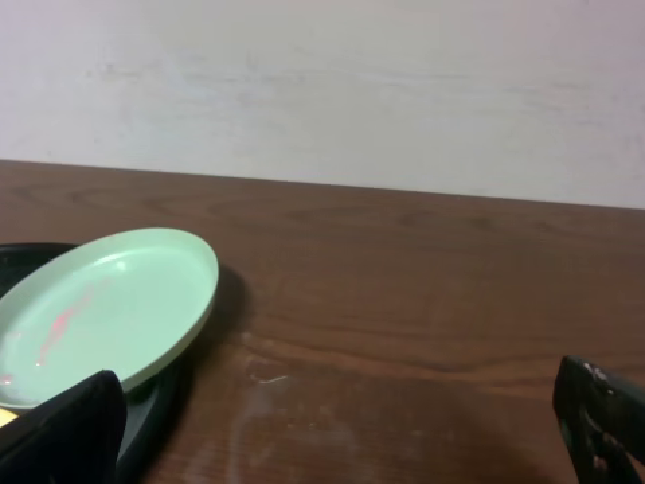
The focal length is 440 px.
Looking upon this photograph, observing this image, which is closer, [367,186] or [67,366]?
[67,366]

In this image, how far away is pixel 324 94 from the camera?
1.898ft

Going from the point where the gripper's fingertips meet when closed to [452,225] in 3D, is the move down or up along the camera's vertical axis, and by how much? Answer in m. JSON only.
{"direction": "up", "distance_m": 0.055}

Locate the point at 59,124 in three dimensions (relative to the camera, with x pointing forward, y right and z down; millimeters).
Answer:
(653, -394, -177)

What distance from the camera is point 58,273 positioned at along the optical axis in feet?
1.261

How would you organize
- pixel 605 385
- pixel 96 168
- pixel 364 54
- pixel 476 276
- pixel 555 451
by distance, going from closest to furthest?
pixel 605 385 → pixel 555 451 → pixel 476 276 → pixel 364 54 → pixel 96 168

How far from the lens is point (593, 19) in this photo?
491 millimetres

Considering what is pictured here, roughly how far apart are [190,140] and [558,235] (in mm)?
511

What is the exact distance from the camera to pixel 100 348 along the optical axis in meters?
0.329

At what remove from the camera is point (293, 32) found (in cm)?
54.8

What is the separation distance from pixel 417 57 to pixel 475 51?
0.069 meters

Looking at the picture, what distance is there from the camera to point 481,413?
0.975 feet

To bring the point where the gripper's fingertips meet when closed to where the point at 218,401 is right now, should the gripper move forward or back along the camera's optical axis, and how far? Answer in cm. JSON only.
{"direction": "forward", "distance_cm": 20.8}

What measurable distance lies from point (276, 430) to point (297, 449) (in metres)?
0.020

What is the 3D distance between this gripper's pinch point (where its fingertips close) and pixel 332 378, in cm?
23.7

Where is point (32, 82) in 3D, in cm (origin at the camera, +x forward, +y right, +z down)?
(62.5, -41.7, -22.9)

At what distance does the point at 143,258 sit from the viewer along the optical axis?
40.4 centimetres

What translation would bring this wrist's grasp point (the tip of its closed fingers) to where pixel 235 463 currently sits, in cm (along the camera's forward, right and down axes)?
(16.9, -5.3, 9.9)

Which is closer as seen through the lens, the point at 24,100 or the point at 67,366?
the point at 67,366

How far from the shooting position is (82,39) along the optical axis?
0.585 m

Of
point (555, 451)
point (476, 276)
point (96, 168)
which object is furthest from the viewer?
point (96, 168)

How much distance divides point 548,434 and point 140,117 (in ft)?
2.031

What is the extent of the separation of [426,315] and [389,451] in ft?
0.465

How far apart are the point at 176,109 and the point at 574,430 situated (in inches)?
24.75

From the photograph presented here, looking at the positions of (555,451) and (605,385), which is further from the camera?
(555,451)

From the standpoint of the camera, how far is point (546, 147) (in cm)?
56.7

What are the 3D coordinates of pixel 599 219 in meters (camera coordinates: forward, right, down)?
(0.561, 0.362, -0.029)
